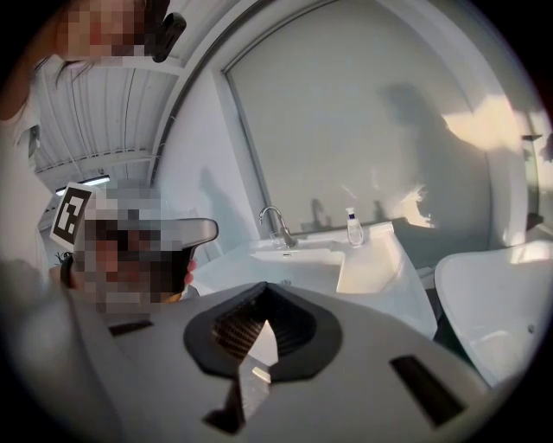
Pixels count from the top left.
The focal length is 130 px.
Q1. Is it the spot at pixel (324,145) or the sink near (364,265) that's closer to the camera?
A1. The sink near (364,265) is closest.

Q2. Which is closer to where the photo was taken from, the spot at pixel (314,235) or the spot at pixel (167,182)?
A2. The spot at pixel (314,235) is nearer.

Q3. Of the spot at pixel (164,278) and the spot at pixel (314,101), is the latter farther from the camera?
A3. yes

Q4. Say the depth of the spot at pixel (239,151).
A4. Its depth is about 35.4 inches.

